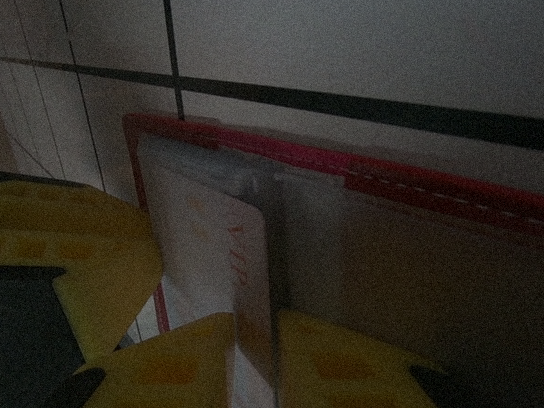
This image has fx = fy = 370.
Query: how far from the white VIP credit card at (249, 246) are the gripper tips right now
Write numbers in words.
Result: three centimetres
